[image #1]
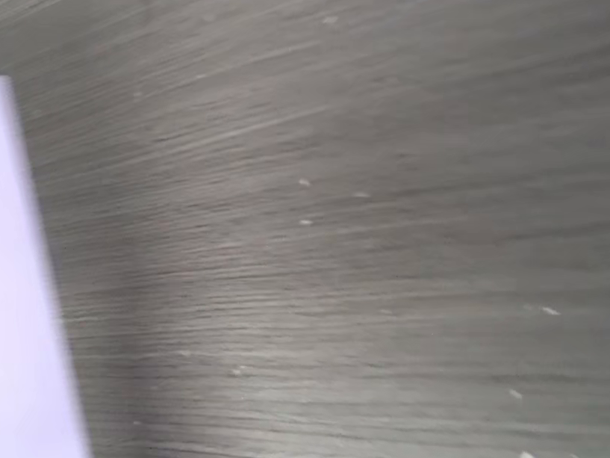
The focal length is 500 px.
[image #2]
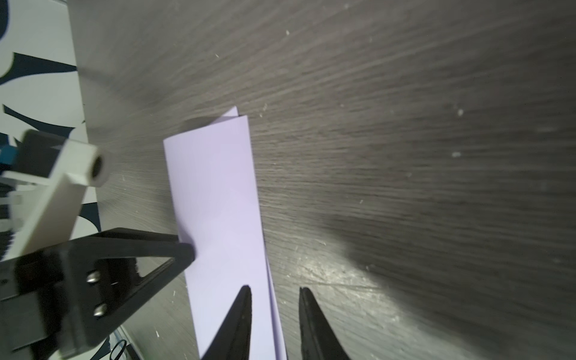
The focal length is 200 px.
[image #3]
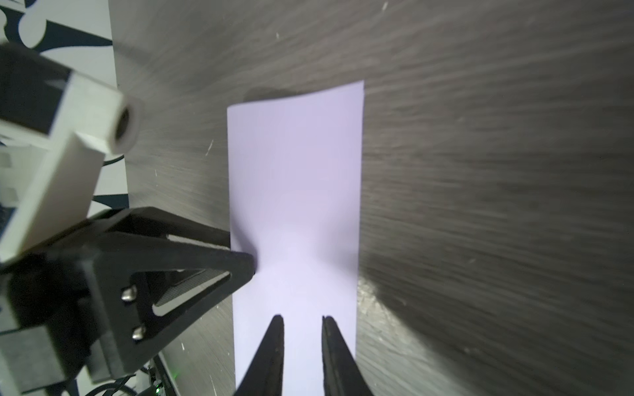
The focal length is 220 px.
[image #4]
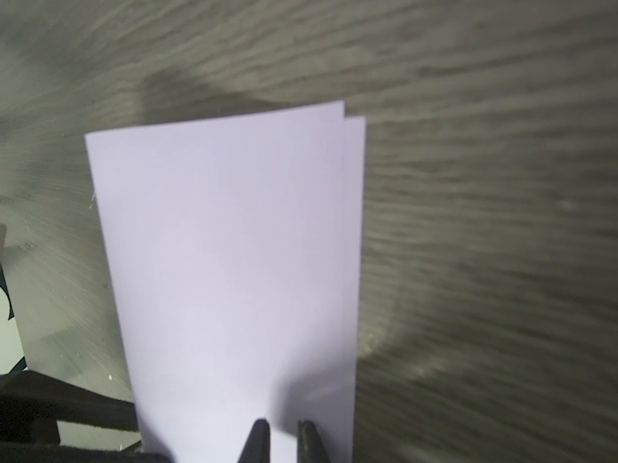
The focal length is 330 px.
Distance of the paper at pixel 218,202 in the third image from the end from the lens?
Around 160 millimeters.

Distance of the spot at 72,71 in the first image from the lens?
It's 239 millimeters away.

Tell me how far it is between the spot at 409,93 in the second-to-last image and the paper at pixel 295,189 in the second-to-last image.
Straight line: 71 millimeters.

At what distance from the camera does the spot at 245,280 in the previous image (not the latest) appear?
Looks like 151 millimeters.

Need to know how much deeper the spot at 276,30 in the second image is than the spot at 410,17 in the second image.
39 millimeters, approximately.

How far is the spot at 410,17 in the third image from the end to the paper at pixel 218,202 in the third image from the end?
About 149 millimeters apart.

